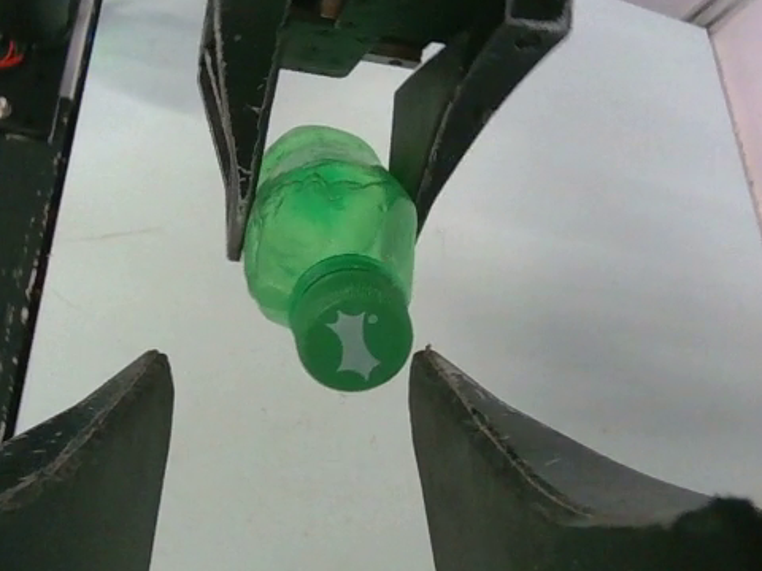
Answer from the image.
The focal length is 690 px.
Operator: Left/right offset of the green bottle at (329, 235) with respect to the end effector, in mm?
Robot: 12 millimeters to the right.
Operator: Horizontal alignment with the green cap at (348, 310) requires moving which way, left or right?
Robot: Looks like right.
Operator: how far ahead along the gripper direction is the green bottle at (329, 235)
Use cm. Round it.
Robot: 5 centimeters in the pointing direction.
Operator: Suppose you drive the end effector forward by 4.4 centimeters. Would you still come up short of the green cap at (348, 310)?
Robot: no
